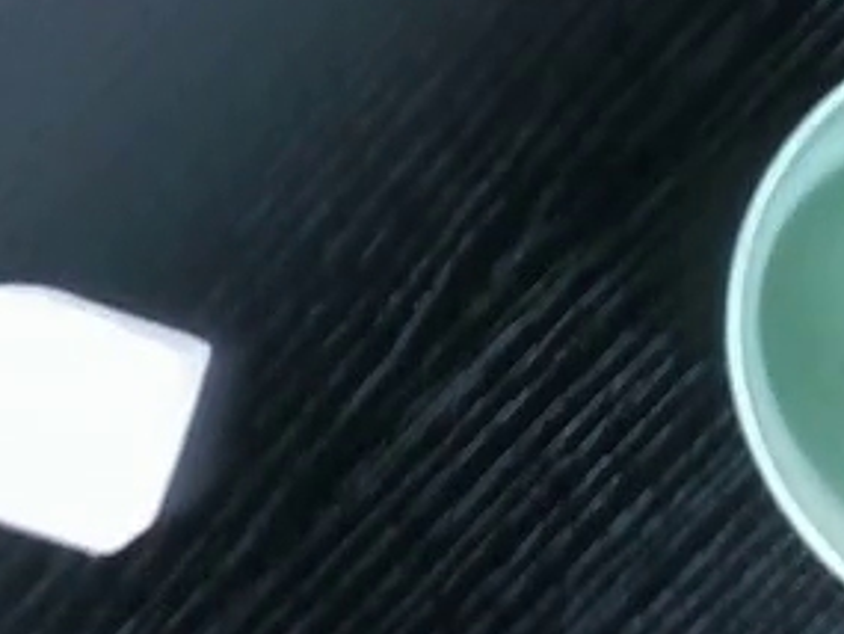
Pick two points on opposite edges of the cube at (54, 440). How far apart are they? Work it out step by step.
Actual size ~ 3.8 cm
Endpoints: (25, 530), (100, 306)
Apparent size = sqrt((100 - 25)**2 + (530 - 306)**2) = 236 px
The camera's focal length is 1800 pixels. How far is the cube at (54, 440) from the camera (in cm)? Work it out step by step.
Distance = focal length * actual size / apparent size = 1800 * 3.8 / 236 = 29.0 cm
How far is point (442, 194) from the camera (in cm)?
32.2
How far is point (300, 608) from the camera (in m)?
0.31
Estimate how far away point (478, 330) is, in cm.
31.8
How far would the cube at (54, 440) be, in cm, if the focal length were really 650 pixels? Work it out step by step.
Distance = focal length * actual size / apparent size = 650 * 3.8 / 236 = 10.5 cm
